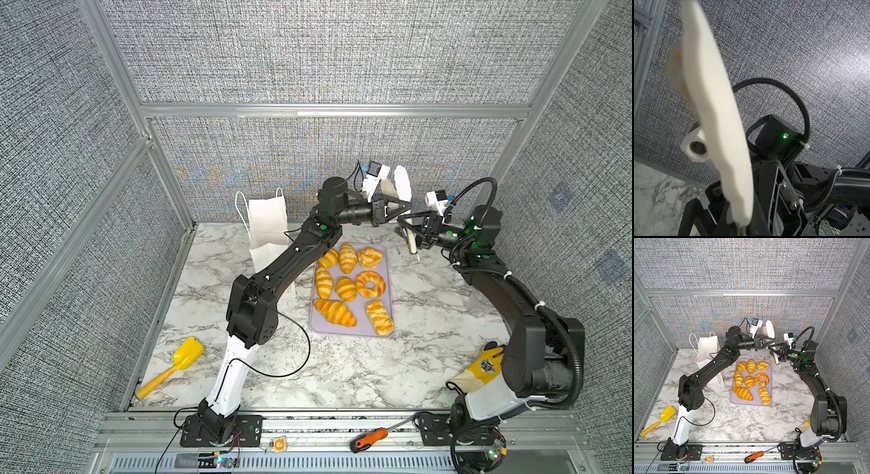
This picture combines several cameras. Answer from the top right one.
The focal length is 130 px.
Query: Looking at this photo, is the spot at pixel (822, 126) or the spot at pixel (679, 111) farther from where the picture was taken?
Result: The spot at pixel (822, 126).
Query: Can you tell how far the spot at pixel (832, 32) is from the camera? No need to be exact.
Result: 482 mm.
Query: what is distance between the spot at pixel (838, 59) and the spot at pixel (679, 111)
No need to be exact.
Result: 627 mm.
